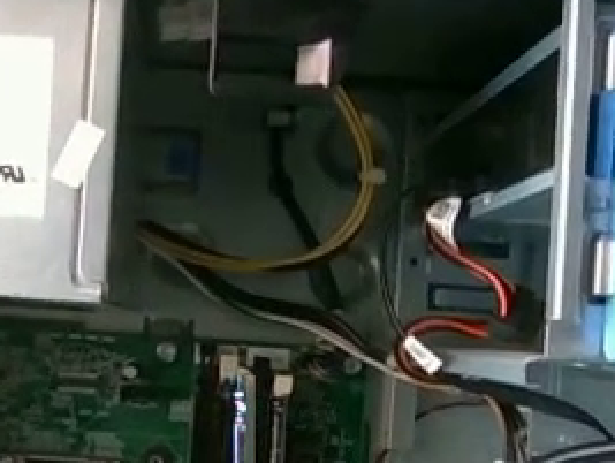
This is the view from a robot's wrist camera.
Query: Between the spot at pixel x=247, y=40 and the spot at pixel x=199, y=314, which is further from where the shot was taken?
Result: spot at pixel x=199, y=314
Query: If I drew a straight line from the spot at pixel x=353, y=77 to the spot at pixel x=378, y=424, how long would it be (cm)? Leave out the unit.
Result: 13.9
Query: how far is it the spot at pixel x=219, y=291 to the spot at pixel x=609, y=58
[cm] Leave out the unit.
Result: 17.2
